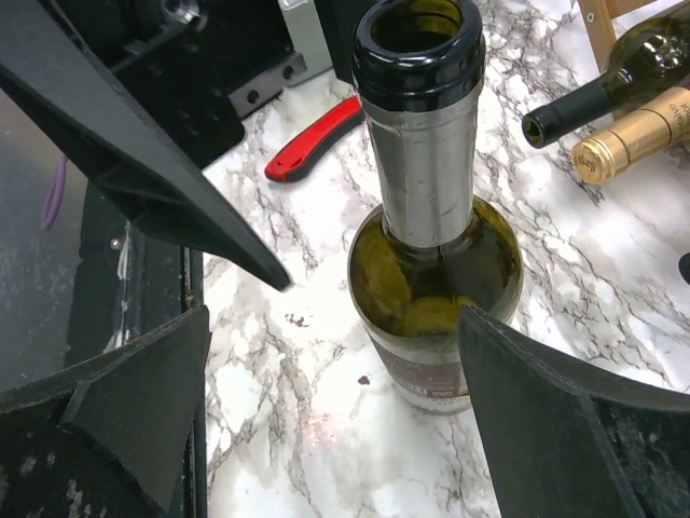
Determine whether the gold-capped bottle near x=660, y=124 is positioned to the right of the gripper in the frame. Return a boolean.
true
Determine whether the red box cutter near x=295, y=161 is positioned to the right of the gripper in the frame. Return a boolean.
false
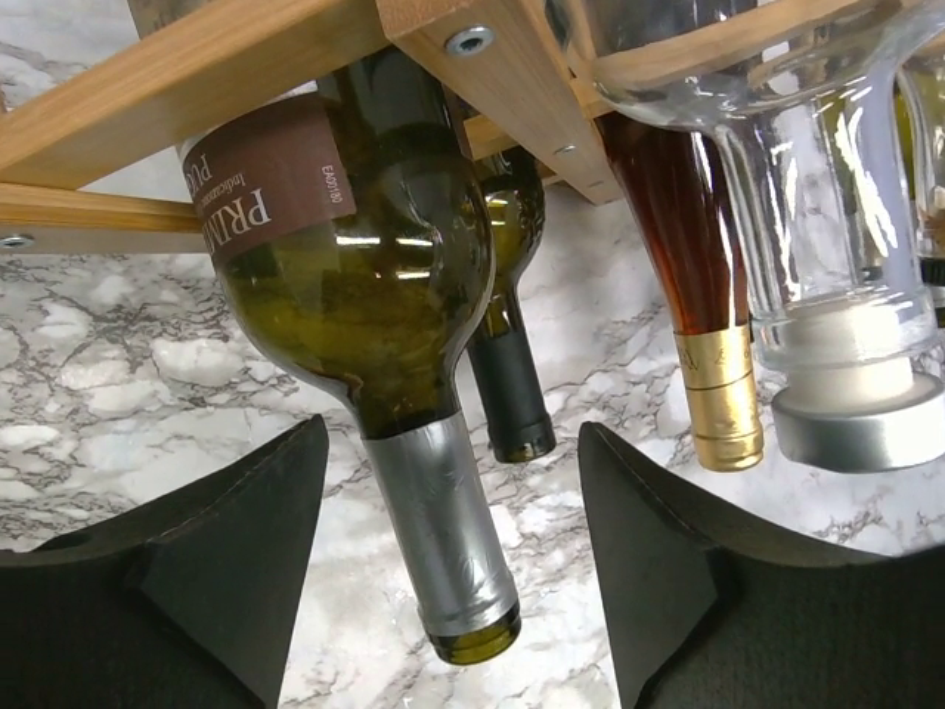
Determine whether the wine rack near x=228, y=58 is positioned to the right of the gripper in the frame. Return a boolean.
false
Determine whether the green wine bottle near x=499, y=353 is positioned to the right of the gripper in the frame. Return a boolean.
true
